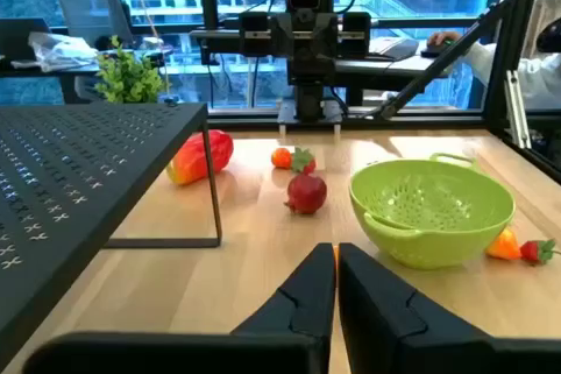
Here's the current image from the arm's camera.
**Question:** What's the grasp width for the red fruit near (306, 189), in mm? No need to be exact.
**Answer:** 46 mm

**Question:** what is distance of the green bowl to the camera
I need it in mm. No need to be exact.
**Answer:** 391 mm

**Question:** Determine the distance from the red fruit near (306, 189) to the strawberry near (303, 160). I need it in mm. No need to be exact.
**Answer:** 120 mm

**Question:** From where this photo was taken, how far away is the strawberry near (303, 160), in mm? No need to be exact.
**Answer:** 561 mm

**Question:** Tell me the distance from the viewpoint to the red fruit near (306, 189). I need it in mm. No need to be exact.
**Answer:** 449 mm

